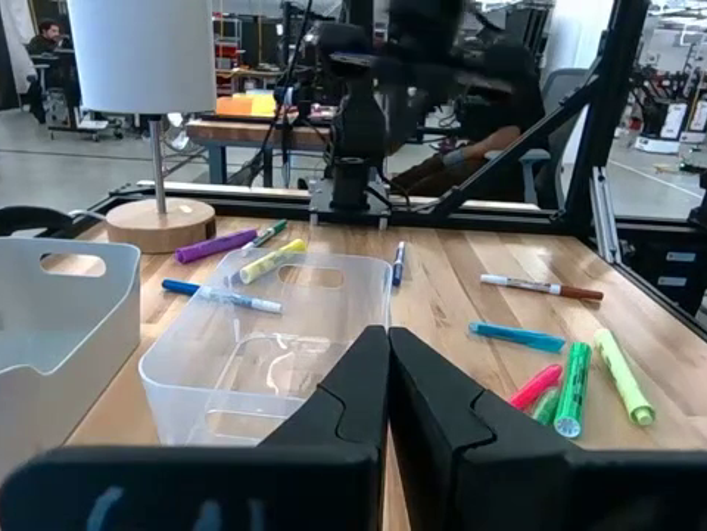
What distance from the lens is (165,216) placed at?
628 mm

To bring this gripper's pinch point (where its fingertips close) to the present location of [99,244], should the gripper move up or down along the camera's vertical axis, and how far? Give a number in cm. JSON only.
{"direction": "up", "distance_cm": 3.8}

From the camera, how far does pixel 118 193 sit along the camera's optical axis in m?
0.75

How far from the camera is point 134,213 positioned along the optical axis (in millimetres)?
635

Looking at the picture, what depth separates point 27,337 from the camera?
405mm

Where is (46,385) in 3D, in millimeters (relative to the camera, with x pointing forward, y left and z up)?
(274, 179, -70)

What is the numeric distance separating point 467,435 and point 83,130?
5.68m

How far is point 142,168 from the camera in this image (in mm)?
4110

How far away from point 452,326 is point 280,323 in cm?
16.9

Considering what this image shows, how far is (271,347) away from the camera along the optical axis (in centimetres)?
41.9

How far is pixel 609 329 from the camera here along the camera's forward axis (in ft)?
1.60

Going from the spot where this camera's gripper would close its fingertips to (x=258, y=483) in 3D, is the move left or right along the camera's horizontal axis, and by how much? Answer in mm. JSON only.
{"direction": "left", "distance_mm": 16}

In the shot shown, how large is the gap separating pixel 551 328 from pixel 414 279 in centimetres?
16.2

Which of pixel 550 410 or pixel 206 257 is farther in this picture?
pixel 206 257

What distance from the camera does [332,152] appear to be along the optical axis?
0.72 m

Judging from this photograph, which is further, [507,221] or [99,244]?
[507,221]

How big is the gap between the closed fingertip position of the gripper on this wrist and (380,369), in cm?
2.8

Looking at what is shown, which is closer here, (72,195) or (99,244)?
(99,244)

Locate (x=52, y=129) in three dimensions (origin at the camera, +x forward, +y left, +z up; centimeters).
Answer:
(480.3, 306.5, 138.6)

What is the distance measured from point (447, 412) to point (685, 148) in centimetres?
519.9

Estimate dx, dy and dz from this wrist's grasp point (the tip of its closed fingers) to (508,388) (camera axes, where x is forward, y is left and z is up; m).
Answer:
(0.277, -0.117, -0.080)

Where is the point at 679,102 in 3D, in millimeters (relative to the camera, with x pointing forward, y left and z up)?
(4171, -2855, 1424)

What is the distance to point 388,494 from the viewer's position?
28.1cm

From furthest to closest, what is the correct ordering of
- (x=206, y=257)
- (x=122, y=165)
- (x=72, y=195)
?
(x=122, y=165), (x=72, y=195), (x=206, y=257)

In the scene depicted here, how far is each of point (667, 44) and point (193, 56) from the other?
485.2 centimetres

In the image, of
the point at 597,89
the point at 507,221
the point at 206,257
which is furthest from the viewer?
the point at 507,221

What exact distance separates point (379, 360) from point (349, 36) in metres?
0.41
